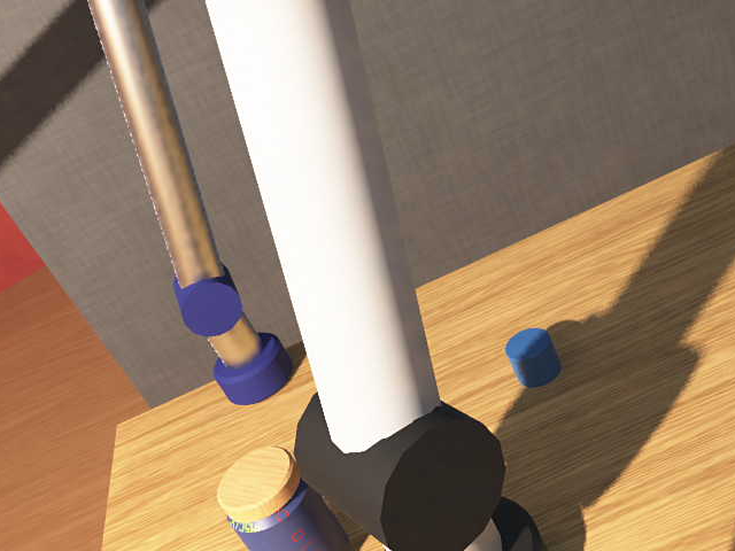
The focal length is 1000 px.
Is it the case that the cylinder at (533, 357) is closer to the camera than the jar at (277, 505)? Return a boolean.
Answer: False
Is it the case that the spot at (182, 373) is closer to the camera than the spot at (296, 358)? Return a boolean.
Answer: False
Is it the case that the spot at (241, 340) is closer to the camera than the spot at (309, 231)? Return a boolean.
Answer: False
